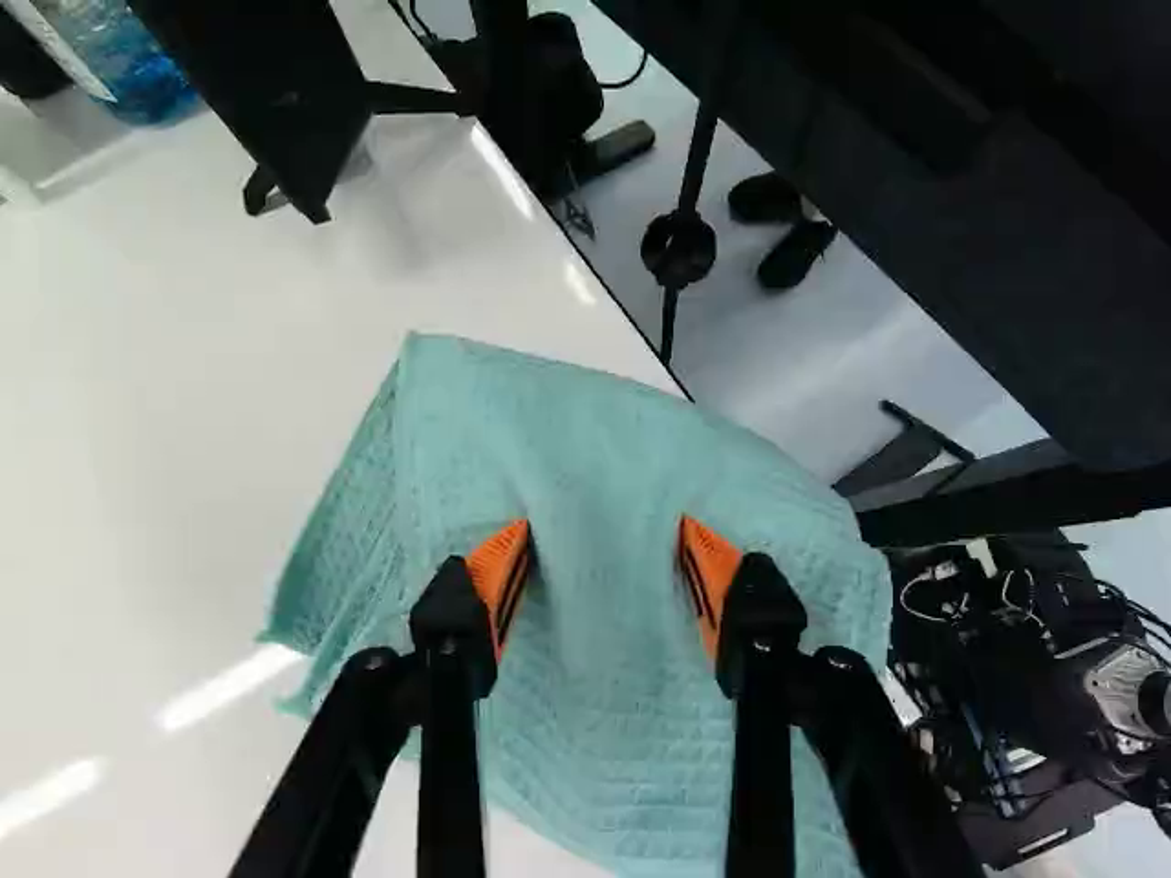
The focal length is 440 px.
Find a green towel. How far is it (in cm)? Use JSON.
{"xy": [604, 717], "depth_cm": 17.1}
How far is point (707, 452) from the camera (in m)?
0.200
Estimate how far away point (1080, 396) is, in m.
0.197
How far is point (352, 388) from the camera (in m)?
0.235
